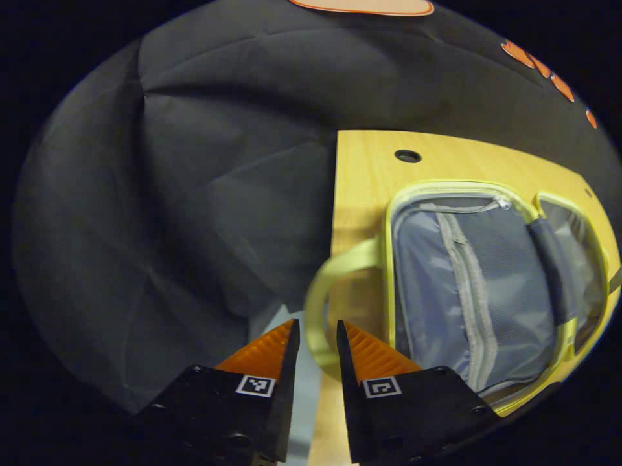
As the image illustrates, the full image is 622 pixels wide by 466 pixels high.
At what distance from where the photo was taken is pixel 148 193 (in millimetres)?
382

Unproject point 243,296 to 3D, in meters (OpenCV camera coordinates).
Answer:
(-0.264, 0.275, 0.738)

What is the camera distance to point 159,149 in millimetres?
349

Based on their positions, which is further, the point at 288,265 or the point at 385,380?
the point at 288,265

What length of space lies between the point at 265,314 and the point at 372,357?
87.1cm

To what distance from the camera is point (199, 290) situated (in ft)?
1.901

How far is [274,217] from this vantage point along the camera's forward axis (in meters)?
0.585

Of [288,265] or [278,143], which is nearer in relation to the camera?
[278,143]

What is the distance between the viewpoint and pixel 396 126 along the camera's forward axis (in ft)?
1.392

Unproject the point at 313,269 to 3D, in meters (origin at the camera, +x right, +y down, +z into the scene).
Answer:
(0.008, 0.154, 0.758)

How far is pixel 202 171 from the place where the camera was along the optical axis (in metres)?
0.437

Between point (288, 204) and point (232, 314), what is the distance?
524mm

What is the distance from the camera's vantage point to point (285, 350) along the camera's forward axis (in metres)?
0.096

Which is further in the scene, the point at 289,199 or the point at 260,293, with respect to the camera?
the point at 260,293

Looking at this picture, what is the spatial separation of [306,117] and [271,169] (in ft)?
0.570

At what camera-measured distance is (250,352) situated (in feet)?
0.298

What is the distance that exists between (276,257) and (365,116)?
1.791ft

